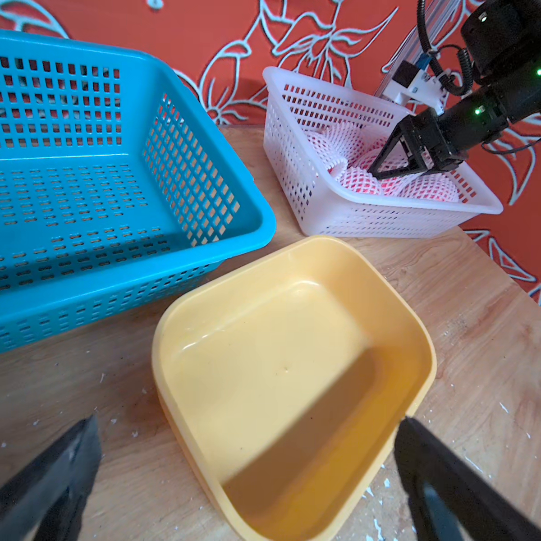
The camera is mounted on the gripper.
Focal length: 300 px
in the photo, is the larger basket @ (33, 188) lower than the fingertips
No.

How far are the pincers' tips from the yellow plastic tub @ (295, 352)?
0.213 m.

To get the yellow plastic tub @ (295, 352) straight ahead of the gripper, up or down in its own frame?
Down.

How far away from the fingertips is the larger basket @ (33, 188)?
0.318 m.

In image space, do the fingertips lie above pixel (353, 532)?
Yes.

